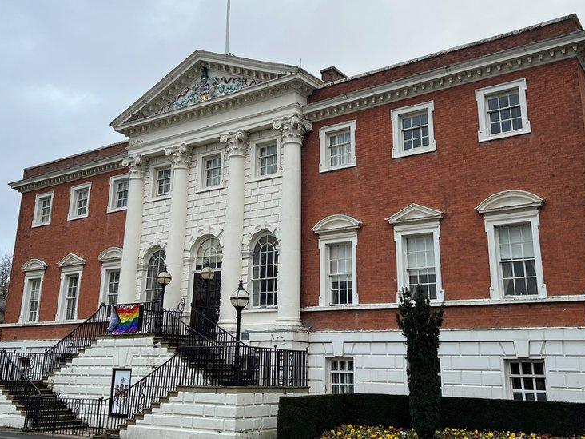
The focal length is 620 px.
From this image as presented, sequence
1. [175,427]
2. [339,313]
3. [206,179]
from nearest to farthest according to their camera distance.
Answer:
[175,427], [339,313], [206,179]

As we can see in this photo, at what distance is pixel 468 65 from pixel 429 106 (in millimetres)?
1854

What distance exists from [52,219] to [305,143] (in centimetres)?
1570

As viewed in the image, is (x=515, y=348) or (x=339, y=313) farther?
(x=339, y=313)

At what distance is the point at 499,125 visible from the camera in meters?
19.5

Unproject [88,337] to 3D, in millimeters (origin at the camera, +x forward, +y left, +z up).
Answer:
(24384, 8115, -4668)

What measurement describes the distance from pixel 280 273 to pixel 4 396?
10.4 m

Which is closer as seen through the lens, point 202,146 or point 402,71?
point 402,71

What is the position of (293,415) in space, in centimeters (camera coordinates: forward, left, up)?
(1538, -3, -490)

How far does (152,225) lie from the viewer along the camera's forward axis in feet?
87.4

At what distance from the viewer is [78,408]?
68.7 ft

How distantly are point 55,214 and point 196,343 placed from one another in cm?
1469

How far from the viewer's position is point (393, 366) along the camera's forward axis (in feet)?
63.3

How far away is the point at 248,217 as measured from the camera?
23692mm

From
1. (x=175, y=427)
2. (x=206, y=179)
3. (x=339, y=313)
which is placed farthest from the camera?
(x=206, y=179)

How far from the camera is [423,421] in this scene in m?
14.8

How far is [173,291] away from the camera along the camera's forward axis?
963 inches

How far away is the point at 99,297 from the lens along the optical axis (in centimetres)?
2804

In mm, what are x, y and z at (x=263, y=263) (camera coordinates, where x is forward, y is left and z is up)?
(23165, 1101, -1656)

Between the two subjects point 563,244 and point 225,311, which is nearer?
point 563,244

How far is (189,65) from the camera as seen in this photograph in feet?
85.5

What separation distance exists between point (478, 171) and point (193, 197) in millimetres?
11777

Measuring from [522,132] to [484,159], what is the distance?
1351 mm
